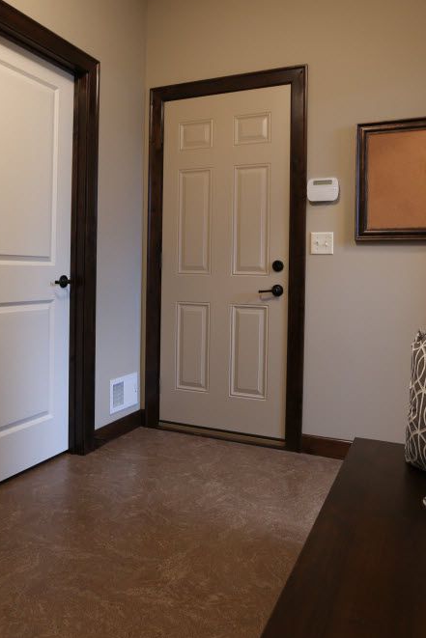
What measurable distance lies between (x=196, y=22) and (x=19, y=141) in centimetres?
147

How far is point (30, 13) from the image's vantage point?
2393 millimetres

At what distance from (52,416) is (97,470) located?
0.36 metres

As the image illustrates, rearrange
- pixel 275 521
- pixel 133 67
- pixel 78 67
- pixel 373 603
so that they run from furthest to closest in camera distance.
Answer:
pixel 133 67
pixel 78 67
pixel 275 521
pixel 373 603

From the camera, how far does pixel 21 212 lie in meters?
2.53

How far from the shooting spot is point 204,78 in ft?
10.6

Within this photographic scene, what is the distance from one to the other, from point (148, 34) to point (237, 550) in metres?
2.98

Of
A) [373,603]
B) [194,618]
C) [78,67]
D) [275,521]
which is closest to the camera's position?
[373,603]

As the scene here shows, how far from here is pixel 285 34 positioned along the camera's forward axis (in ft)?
9.93

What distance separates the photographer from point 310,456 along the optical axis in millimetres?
3114

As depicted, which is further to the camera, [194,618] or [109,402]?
[109,402]

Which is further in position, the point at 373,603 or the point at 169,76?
the point at 169,76

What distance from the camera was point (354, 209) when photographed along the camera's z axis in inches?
116

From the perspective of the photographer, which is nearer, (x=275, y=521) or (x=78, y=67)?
(x=275, y=521)

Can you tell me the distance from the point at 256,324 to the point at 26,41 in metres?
1.90

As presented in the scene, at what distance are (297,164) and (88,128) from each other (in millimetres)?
1157

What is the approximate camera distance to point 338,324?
3.03 m

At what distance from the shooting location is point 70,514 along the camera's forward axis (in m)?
2.27

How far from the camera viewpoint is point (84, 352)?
2937 millimetres

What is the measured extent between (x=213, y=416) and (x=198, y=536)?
4.14 ft

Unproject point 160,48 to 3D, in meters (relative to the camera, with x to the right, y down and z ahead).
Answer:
(-0.33, -1.71, 3.33)

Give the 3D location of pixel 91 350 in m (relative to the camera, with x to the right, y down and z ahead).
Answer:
(-0.66, 0.16, 2.97)

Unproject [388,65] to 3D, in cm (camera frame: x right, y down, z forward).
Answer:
(91, -132, 283)
